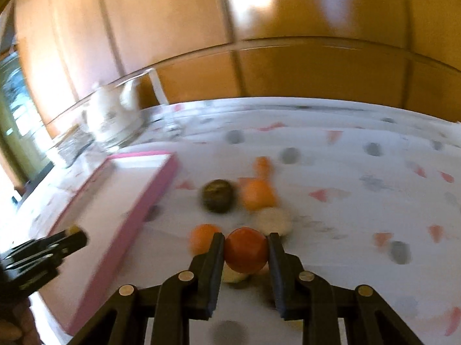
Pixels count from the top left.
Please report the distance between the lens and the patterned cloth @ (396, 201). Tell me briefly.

Around 0.199 metres.

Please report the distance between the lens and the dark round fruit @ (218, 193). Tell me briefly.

Around 0.229 metres.

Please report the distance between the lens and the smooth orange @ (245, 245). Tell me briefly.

Around 0.109 metres.

